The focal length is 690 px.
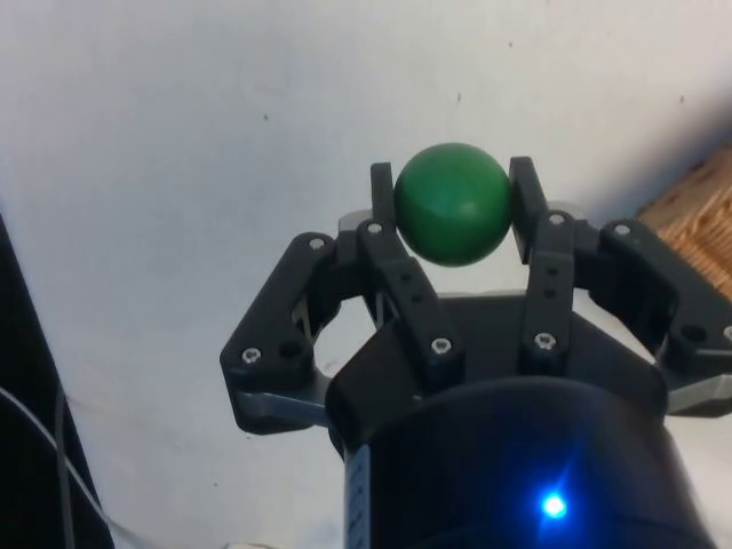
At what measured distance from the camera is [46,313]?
53.7 cm

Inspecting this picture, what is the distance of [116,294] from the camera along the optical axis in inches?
20.48

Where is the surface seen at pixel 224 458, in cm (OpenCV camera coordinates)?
(-13.5, 16.1, 65.8)

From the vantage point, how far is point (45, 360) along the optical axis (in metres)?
0.58

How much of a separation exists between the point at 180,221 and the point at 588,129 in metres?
0.27

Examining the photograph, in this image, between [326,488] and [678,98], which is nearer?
[678,98]

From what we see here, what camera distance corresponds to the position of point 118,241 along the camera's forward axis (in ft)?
1.60

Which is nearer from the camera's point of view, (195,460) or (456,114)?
(456,114)

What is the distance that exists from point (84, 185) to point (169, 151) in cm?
6.7

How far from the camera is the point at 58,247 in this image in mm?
493

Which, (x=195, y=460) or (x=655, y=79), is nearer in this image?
(x=655, y=79)

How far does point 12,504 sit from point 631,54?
767mm

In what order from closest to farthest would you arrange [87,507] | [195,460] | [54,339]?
[54,339] → [195,460] → [87,507]

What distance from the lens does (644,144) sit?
1.379 ft

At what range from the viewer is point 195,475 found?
680 mm

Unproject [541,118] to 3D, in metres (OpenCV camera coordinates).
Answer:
(0.102, -0.099, 0.411)

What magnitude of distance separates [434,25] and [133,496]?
557mm

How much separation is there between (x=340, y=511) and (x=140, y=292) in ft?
1.08

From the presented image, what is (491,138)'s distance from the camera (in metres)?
0.42

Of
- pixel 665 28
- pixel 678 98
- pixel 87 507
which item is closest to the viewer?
pixel 665 28

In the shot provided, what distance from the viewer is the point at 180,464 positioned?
669 mm

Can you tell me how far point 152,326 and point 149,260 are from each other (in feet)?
0.23

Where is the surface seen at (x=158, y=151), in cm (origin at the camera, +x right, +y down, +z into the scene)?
(-13.1, -8.5, 43.6)
